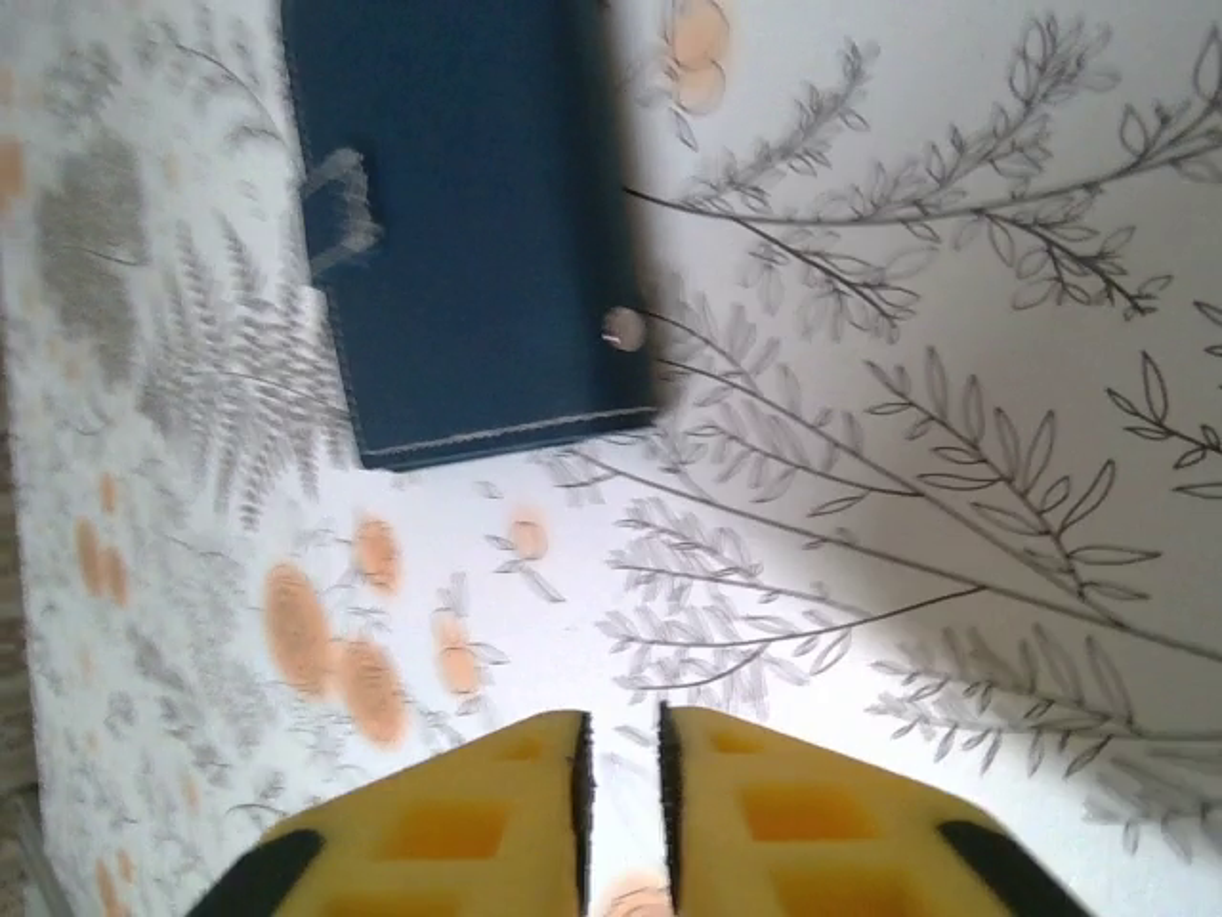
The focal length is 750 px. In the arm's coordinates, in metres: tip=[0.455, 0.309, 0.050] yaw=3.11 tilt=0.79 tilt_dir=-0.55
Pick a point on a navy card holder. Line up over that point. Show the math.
Navy card holder: pixel (464, 214)
Going straight down, the gripper lands at: (761, 669)
Error right in the picture ≈ -0.047 m
Error up in the picture ≈ 0.075 m
Picture right, in the arm's axes = (cos(yaw), sin(yaw)) = (cos(3.11), sin(3.11)) = (-1.000, 0.032)
Picture up, in the arm's axes = (-sin(yaw), cos(yaw)) = (-0.032, -1.000)
Move = error right · picture right + error up · picture up = -0.047 · (-1.000, 0.032) + 0.075 · (-0.032, -1.000) = (0.045, -0.077) m
Target = tip + move = (0.455, 0.309) + (0.045, -0.077) = (0.500, 0.232) m
Length of the move = √(0.045² + (-0.077)²) = 0.089 m
Lined up before moving (within 0.02 m)? 0.089 ≥ 0.02, so no
